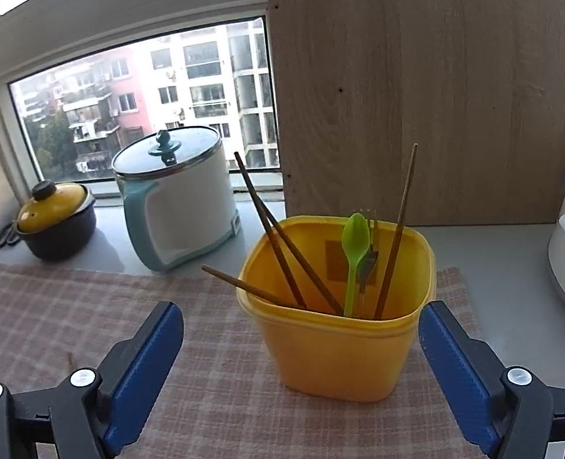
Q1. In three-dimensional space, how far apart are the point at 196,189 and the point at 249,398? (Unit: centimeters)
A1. 27.1 centimeters

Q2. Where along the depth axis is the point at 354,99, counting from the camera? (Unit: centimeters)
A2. 44.4 centimeters

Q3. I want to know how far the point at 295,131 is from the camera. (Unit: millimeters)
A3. 480 millimeters

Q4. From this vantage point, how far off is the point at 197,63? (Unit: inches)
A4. 22.1 inches

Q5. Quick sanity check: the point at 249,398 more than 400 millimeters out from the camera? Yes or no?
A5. no

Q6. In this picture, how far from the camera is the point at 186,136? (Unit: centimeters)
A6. 51.2 centimeters

